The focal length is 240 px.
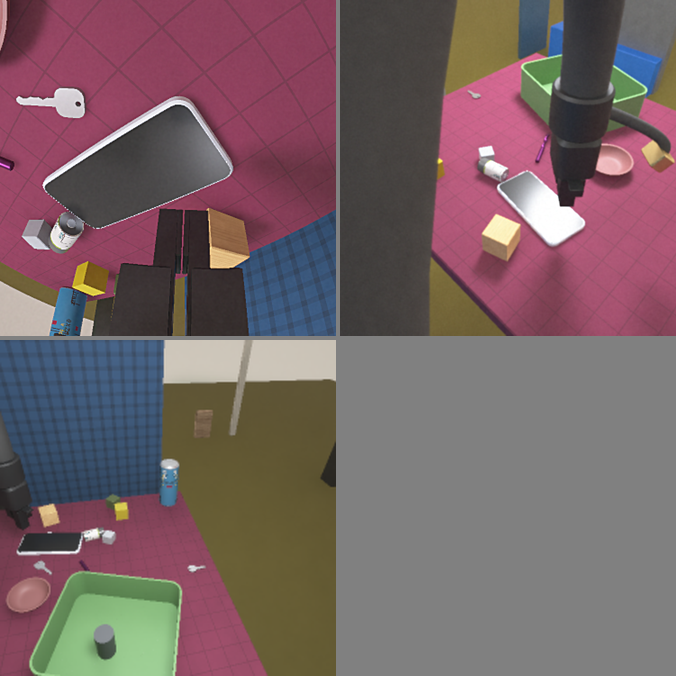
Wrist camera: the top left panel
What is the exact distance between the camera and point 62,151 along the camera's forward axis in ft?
0.565

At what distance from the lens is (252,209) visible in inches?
8.03

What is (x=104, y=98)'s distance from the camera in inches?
5.59

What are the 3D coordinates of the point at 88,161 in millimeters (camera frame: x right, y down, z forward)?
(-56, -4, 166)

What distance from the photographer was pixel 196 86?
0.437 ft

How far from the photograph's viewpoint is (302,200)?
195mm

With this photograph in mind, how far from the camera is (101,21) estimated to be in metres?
0.110

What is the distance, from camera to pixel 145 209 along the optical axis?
19.7cm

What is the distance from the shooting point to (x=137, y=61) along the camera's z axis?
12.5cm

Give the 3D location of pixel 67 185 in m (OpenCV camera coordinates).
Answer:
(-0.081, 0.015, 0.186)

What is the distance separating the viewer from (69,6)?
105 mm

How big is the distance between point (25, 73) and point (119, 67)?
6.5cm

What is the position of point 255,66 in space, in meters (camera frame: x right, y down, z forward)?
(0.048, -0.057, 0.122)
